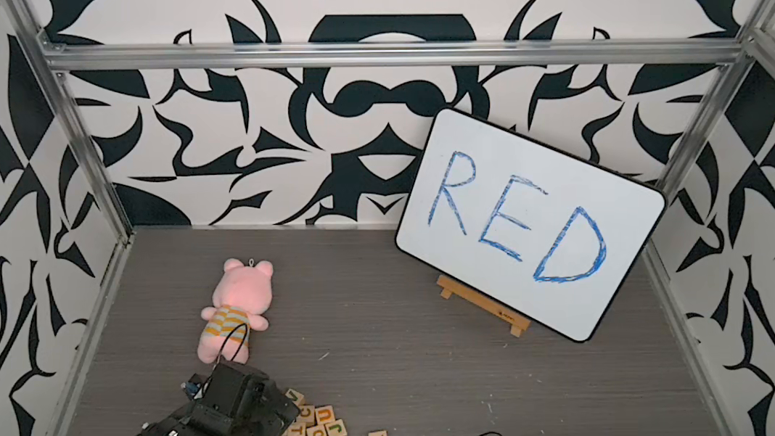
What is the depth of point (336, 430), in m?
0.90
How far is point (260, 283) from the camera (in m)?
1.05
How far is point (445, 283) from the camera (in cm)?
107.5
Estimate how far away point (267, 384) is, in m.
0.65
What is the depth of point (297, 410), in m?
0.75
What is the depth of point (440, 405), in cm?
96.6
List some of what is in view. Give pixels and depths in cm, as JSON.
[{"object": "small wooden easel", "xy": [519, 322], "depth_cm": 101.9}, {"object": "whiteboard with RED text", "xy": [554, 236], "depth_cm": 95.1}]
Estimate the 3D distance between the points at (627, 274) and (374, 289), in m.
0.46
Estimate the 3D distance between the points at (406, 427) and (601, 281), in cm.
41.3
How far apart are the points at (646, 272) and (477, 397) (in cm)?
52.2
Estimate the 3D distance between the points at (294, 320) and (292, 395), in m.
0.16
